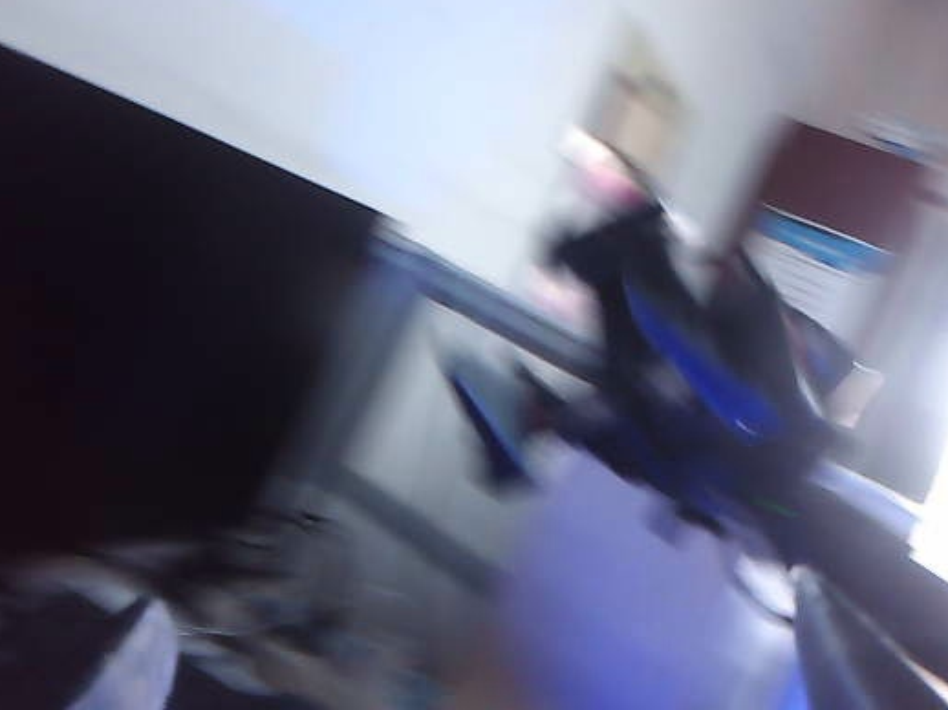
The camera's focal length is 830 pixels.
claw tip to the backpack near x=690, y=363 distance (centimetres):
23
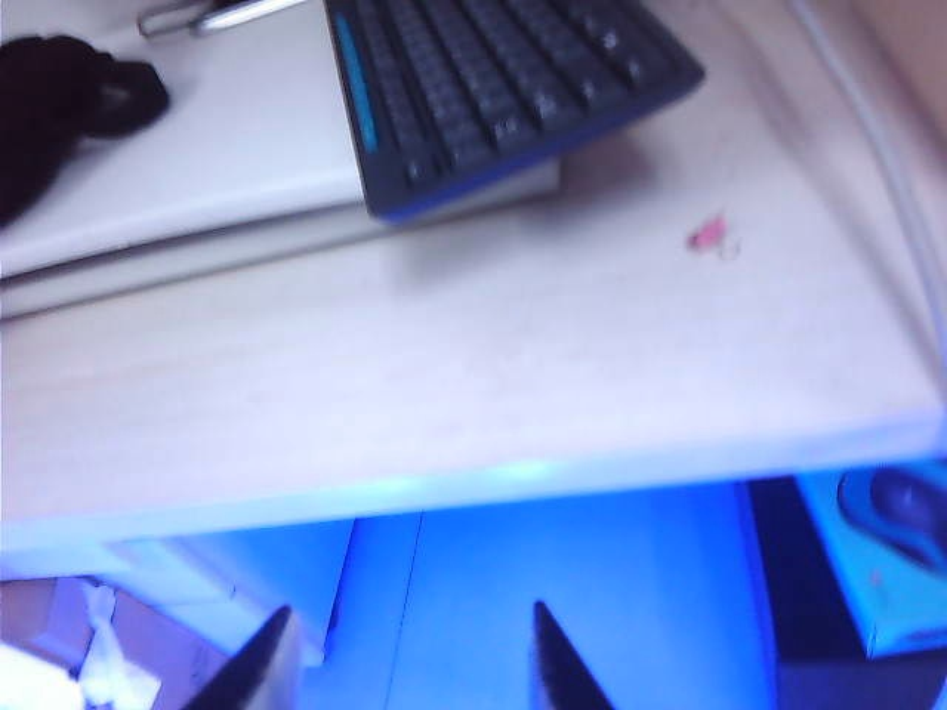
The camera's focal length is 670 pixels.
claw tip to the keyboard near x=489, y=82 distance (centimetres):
26
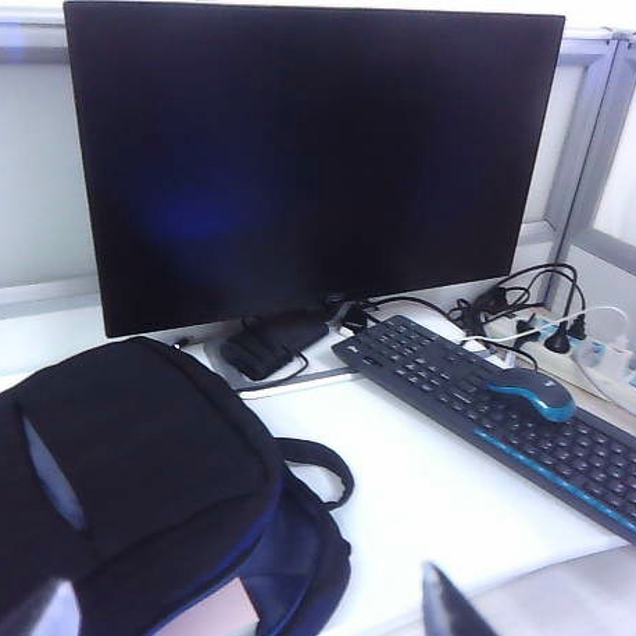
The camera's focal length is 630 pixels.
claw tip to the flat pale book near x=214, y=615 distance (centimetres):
39
